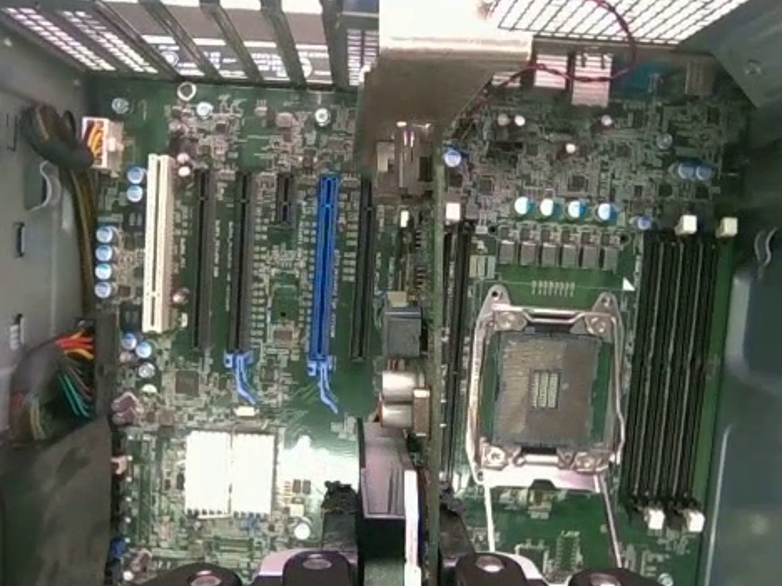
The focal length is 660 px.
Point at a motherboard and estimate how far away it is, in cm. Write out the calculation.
Position in the image: (263, 271)
Edge pixels: (121, 328), (722, 328)
Size in the image = 722 - 121 = 601 px
Real size ≈ 30.5 cm
Depth = focal length × real size / size in the image = 660 × 30.5 / 601 = 33.5 cm
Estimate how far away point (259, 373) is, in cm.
33.5
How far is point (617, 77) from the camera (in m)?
0.312
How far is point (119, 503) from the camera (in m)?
0.343
